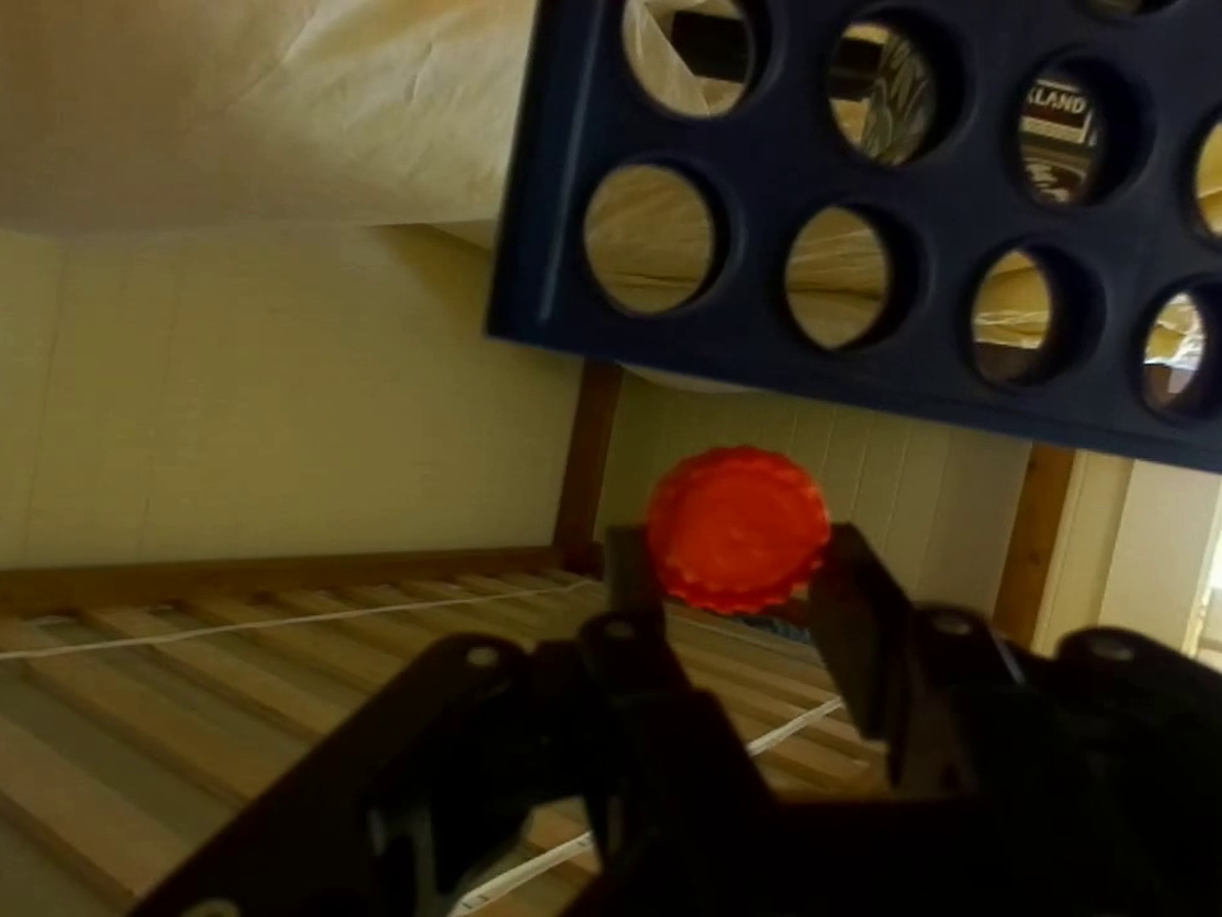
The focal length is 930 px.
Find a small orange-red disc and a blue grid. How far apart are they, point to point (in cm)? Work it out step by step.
Small orange-red disc: pixel (737, 529), depth ≈ 15.7 cm
Blue grid: pixel (947, 190), depth ≈ 15.8 cm
Offset across the image ≈ 6.7 cm
Depth offset = 15.8 − 15.7 = 0.1 cm
Total distance = √(offset across the image² + depth offset²) = √(6.7² + 0.1²) = 6.7 cm
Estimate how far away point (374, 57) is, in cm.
43.5
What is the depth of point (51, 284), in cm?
125.4
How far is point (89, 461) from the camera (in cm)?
130.8
